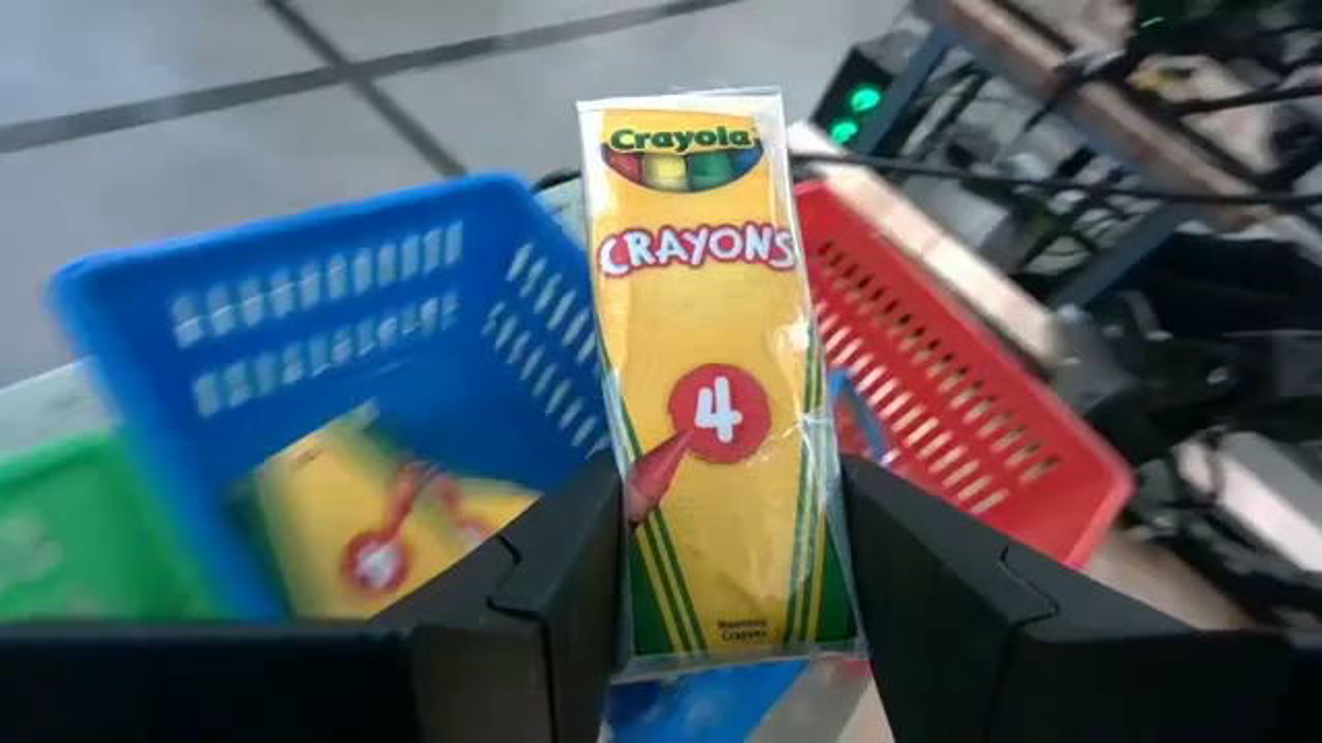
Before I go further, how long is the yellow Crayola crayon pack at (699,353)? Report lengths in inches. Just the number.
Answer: 3.6
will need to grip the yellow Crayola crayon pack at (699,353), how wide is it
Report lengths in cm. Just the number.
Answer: 3.1
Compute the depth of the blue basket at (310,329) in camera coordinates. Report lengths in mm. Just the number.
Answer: 177
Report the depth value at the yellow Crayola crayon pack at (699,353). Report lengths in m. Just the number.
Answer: 0.098
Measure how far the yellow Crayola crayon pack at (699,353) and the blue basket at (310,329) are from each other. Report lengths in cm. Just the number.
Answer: 12.8
